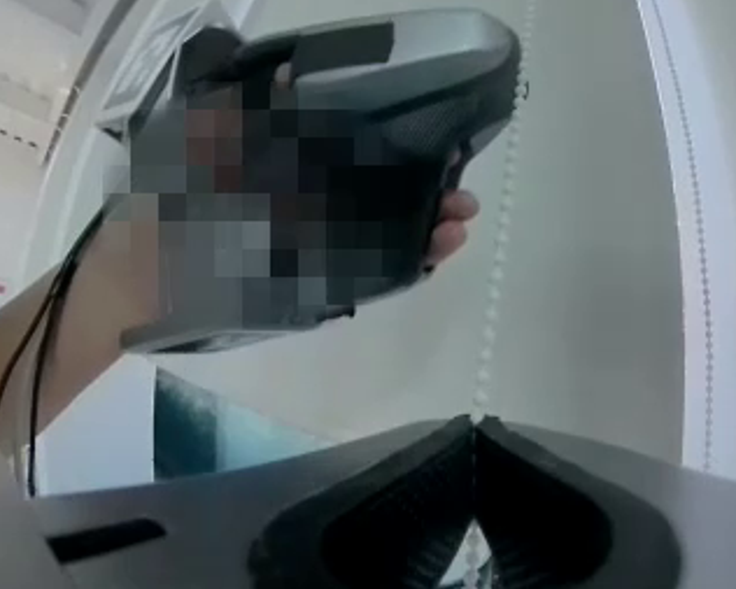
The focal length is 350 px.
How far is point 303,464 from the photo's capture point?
0.070m

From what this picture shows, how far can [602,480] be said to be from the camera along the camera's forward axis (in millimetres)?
50

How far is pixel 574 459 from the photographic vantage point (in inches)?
2.30

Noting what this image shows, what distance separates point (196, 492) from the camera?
0.057 m

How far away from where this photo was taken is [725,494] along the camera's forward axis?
3.5 cm

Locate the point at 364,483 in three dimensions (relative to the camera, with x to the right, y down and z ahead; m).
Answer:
(-0.002, 0.034, 0.063)

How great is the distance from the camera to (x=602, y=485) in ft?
0.160

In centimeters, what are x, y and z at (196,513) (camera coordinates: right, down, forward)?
(-2.8, 3.3, 5.2)

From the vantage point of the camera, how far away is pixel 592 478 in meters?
0.051

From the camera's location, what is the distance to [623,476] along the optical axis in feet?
0.163

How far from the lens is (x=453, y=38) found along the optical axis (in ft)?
0.329
